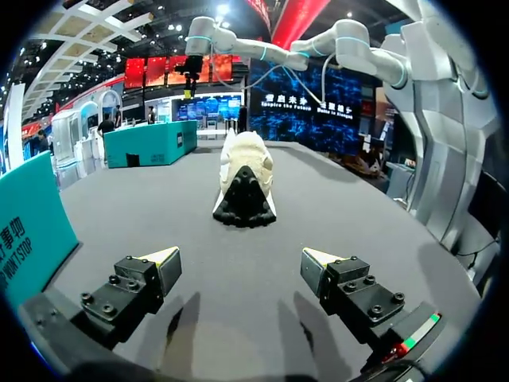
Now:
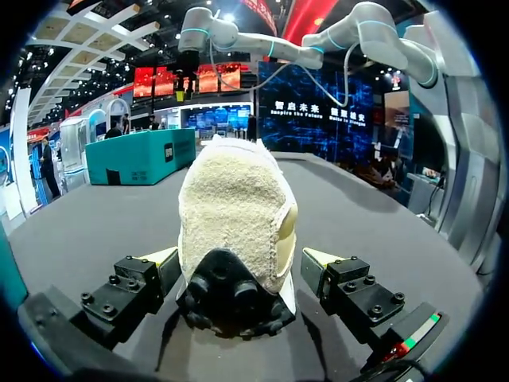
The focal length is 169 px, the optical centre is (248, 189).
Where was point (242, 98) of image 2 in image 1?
[233, 88]
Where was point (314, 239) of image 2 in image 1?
[289, 192]
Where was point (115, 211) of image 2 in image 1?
[146, 182]
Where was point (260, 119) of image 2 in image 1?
[251, 110]
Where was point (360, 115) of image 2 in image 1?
[348, 108]
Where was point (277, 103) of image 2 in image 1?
[267, 95]
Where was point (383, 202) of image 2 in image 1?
[347, 177]
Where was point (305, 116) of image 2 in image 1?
[294, 108]
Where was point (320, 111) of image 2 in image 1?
[308, 104]
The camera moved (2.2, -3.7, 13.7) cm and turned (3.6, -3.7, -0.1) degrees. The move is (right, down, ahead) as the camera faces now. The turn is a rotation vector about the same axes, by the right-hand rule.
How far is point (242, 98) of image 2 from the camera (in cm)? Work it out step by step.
Match in image 1: (233, 88)
Lens distortion: too large to triangulate
Depth by eye ~ 448.9 cm
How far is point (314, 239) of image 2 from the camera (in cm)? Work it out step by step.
Match in image 1: (289, 192)
Lens distortion: too large to triangulate
Depth by eye ~ 19.5 cm
